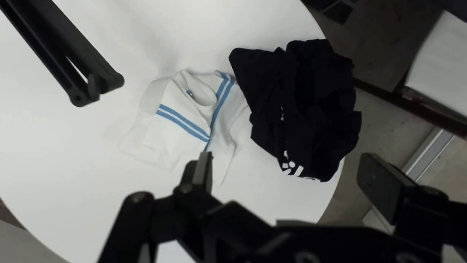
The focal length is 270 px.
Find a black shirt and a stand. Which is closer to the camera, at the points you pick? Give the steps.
Black shirt: pixel (306, 102), depth ≈ 51.9 cm
Stand: pixel (55, 40), depth ≈ 35.0 cm
Compare the depths: 35.0 < 51.9
Answer: stand
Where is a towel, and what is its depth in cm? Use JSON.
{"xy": [182, 134], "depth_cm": 59.7}
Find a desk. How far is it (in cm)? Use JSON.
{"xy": [55, 157], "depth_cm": 66.7}
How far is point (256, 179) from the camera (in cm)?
66.3
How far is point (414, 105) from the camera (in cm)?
90.2
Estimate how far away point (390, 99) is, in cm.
99.5
